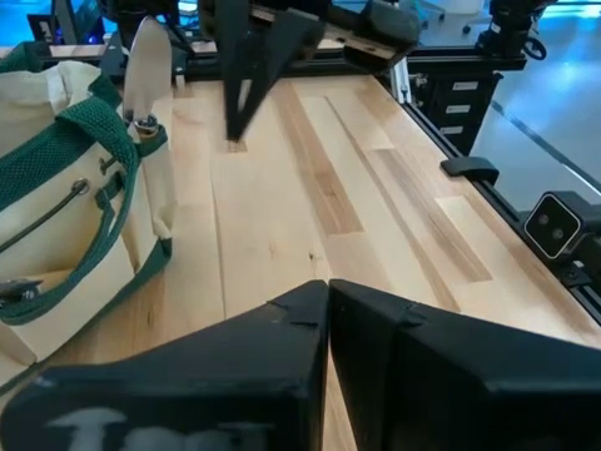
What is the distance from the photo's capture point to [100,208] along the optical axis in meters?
0.212

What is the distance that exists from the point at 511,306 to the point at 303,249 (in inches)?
6.70

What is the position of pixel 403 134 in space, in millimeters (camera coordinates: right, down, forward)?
(131, -116, 520)

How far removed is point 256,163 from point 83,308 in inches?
10.13

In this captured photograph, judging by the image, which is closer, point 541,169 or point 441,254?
point 441,254

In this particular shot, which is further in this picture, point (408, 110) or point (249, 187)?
point (408, 110)

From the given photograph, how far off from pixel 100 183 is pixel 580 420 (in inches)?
8.76

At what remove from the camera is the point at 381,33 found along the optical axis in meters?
0.236

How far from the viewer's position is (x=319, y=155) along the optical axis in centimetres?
47.1

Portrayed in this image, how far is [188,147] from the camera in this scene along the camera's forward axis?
0.471 meters

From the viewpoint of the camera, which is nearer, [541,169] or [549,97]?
[541,169]

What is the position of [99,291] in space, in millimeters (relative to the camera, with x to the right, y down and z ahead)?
(-124, 41, 247)

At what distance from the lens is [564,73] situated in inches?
122.47

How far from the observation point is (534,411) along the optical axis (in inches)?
1.38

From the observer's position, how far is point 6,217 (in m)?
0.175

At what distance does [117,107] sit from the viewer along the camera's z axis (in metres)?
0.244

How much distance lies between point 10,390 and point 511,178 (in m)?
2.166
